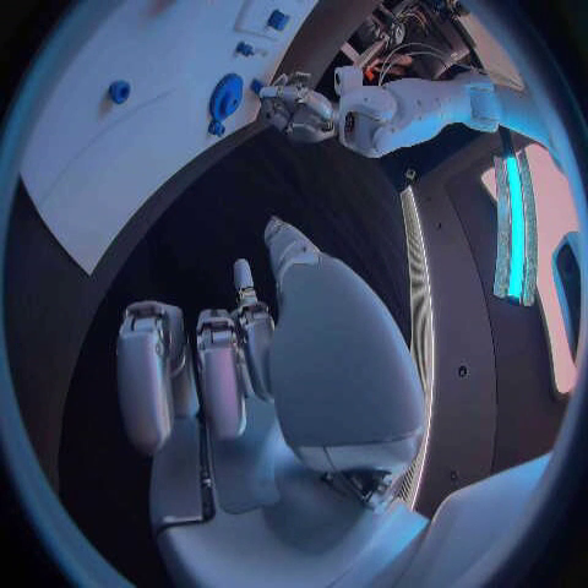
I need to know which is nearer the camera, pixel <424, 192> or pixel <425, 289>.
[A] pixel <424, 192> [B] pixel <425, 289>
B
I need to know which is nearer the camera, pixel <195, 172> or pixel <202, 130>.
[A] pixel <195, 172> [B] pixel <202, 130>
B
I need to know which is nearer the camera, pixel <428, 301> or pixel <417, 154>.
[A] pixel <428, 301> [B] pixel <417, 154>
A
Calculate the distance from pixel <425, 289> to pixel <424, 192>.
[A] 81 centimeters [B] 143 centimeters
B
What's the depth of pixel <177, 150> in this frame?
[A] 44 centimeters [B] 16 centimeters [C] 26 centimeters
B
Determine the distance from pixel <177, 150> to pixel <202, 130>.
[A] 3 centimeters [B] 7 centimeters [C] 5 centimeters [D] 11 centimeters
C
